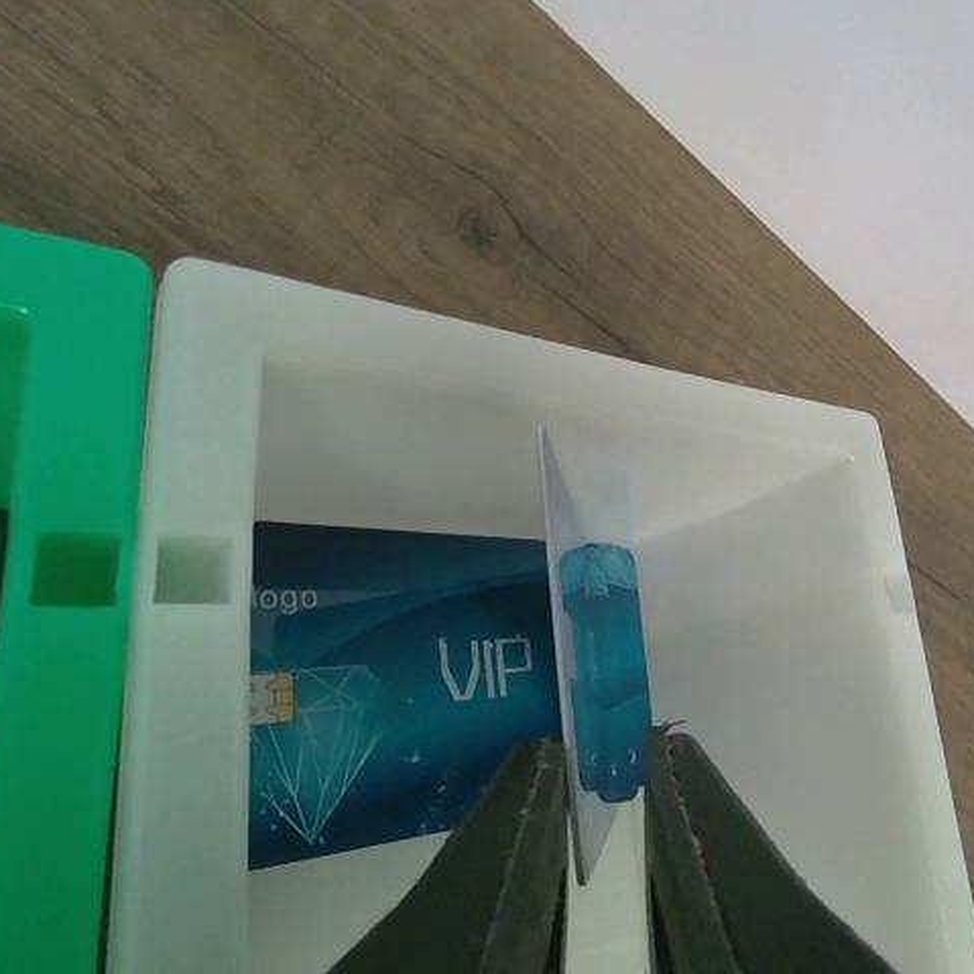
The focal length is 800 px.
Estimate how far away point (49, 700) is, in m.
0.07
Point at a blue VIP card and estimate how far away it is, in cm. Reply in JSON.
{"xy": [401, 647], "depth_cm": 15.4}
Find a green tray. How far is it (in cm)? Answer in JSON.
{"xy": [45, 314], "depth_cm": 7.9}
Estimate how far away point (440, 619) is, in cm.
16.0
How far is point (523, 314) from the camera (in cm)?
21.5
